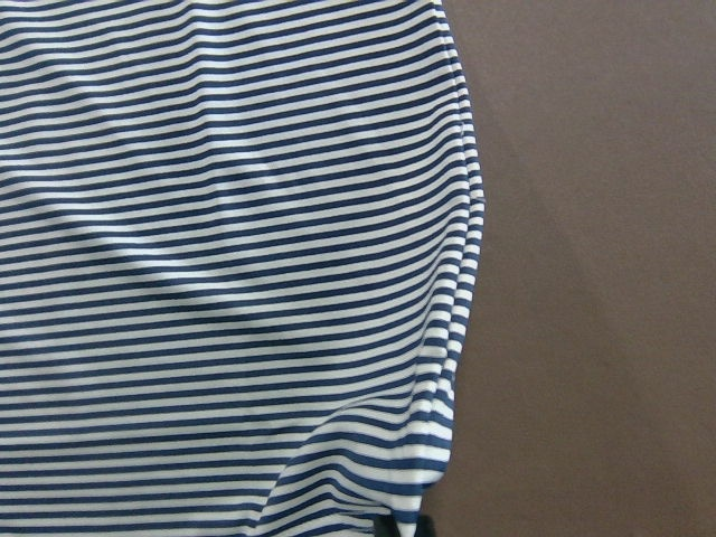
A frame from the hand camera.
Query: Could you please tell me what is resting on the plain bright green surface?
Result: The surface is brown, not green.
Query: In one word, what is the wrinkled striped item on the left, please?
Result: Cloth
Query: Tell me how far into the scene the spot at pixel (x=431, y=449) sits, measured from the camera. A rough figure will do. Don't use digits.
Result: Seven inches
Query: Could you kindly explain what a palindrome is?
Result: A palindrome is a word or phrase that reads the same forwards and backwards.
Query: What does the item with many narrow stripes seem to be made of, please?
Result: Thin, soft fabric
